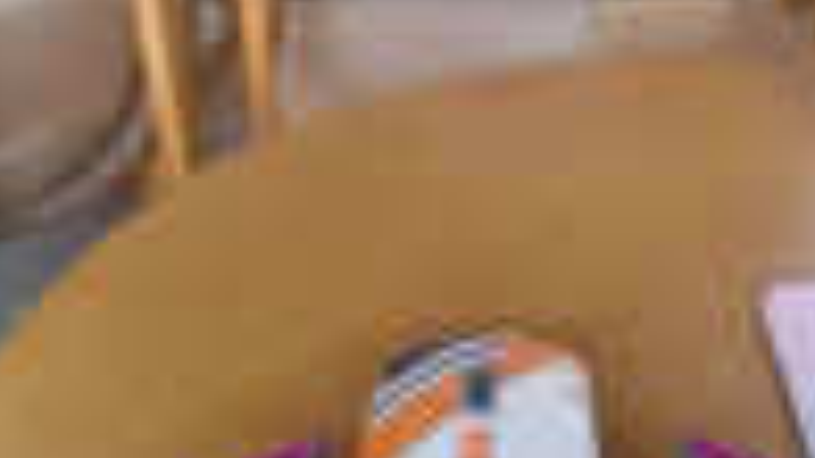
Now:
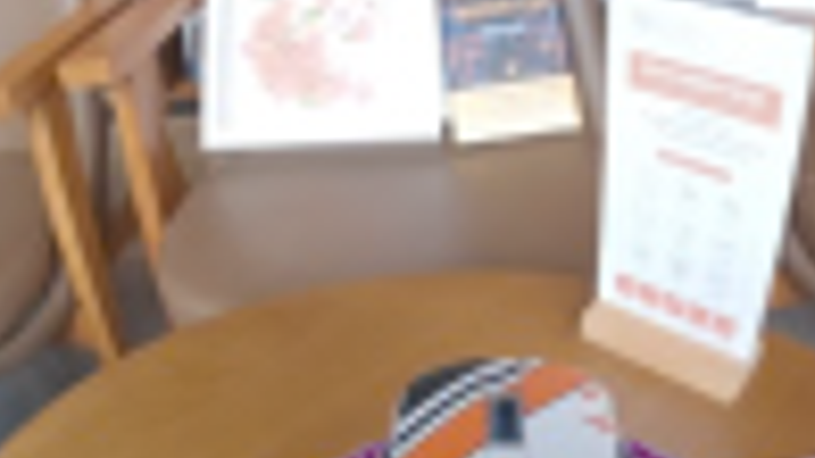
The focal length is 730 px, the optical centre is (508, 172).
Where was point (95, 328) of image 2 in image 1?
[176, 170]
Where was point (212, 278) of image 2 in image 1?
[343, 93]
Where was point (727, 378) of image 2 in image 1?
out of view
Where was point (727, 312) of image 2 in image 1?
out of view
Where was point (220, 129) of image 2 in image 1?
out of view
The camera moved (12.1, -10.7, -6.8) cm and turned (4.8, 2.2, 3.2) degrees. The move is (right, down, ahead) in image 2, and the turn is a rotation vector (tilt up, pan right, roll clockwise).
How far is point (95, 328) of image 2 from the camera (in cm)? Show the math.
In image 1: (176, 170)
Lens distortion: too large to triangulate
Estimated depth ≈ 74.1 cm
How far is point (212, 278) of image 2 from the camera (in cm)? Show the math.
In image 1: (343, 93)
Lens distortion: too large to triangulate
Estimated depth ≈ 63.8 cm
